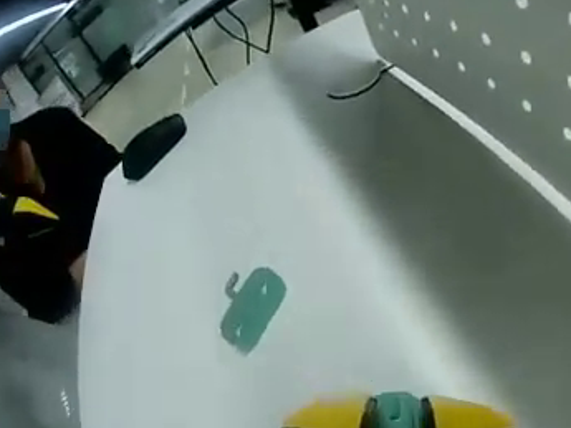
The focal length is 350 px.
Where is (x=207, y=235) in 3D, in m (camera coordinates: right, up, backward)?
(-0.059, -0.015, -0.260)

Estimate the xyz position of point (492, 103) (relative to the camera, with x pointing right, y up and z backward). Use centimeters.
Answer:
(10.2, 6.0, -15.1)

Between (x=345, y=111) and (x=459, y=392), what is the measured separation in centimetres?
22.1

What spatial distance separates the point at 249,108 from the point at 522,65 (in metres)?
0.289

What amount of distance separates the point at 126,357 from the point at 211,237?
11.6 cm

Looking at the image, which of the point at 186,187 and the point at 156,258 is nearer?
the point at 156,258

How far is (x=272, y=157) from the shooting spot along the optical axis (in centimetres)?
27.8

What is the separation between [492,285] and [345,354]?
7.6 cm

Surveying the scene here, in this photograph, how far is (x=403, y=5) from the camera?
18.2 centimetres

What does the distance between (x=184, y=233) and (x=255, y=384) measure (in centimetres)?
14.7

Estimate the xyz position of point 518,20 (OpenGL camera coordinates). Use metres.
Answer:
(0.081, 0.077, -0.096)

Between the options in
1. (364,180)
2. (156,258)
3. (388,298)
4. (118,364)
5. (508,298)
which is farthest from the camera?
(156,258)

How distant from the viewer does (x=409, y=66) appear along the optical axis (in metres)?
0.232

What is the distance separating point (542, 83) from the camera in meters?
0.104

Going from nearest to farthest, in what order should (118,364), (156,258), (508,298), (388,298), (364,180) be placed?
(508,298)
(388,298)
(364,180)
(118,364)
(156,258)

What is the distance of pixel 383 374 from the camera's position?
0.137m

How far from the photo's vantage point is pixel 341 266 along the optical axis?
18.2 centimetres

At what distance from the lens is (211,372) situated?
0.186 m

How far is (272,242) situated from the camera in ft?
0.723

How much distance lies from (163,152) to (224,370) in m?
0.293

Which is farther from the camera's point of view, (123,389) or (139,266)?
(139,266)

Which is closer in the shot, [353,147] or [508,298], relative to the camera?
[508,298]

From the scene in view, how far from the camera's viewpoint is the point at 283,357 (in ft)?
0.550
